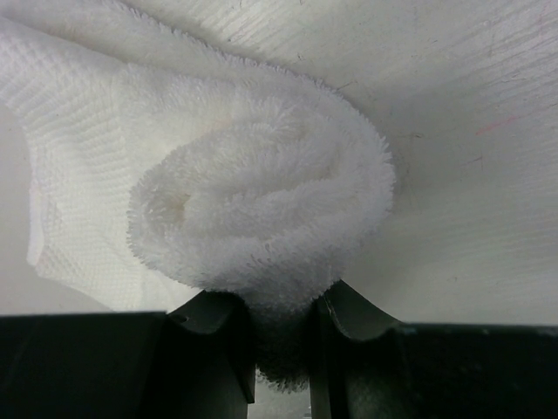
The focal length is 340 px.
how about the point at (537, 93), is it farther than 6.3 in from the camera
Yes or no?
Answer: no
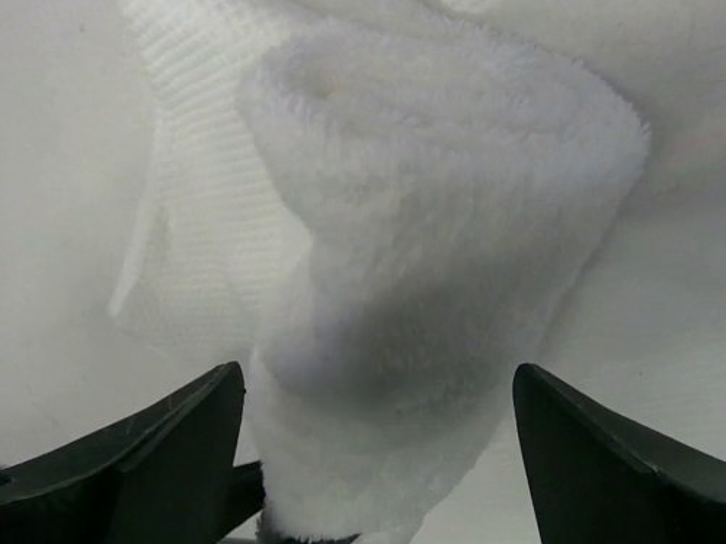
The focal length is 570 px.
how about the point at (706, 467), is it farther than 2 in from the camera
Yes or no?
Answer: yes
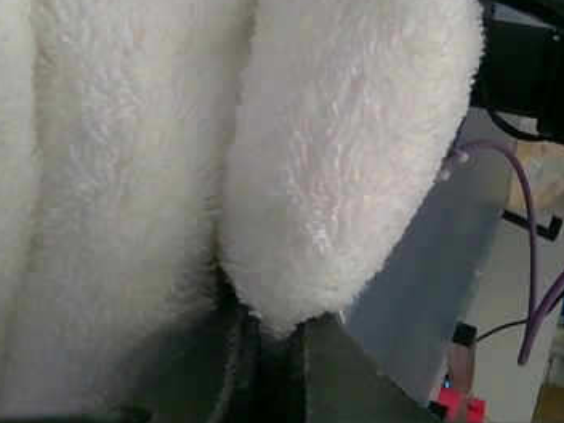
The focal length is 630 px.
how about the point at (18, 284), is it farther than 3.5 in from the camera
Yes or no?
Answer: yes
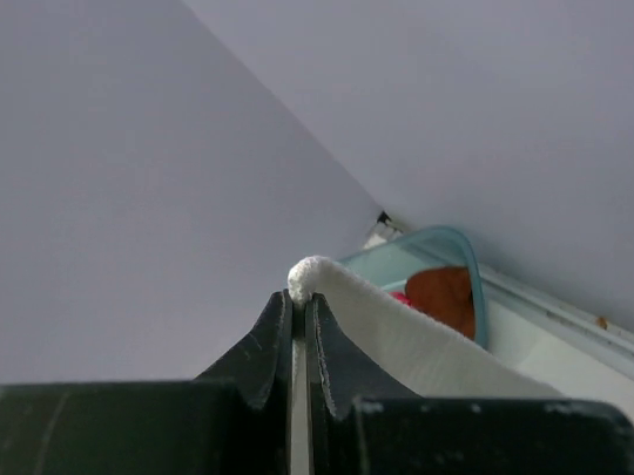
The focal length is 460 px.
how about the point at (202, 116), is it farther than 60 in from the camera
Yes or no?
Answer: no
